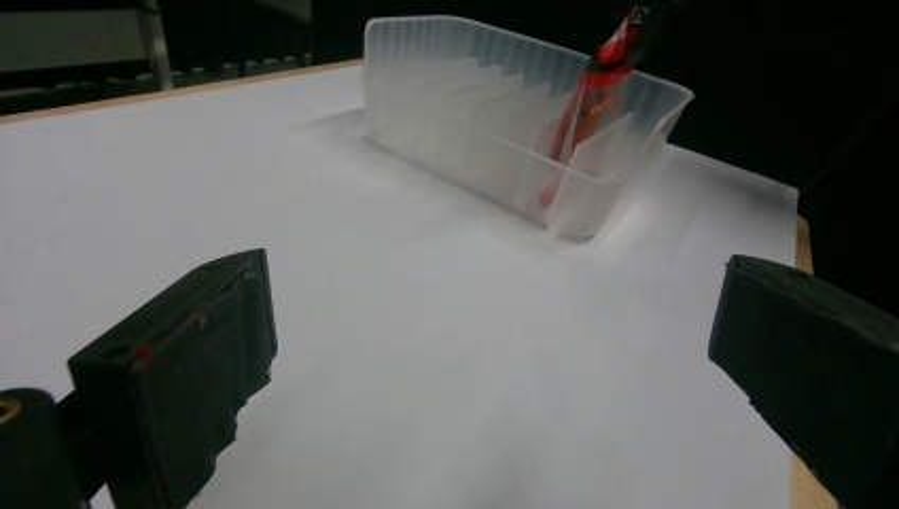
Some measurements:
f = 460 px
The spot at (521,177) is 1.3 inches above the work surface.
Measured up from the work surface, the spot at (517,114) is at 2.5 inches.
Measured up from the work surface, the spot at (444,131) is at 1.6 inches.
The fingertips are 3.8 inches off the work surface.
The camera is 6.5 inches above the work surface.
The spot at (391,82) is 2.3 inches above the work surface.
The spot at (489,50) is 2.9 inches above the work surface.
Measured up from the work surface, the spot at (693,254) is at 0.0 inches.
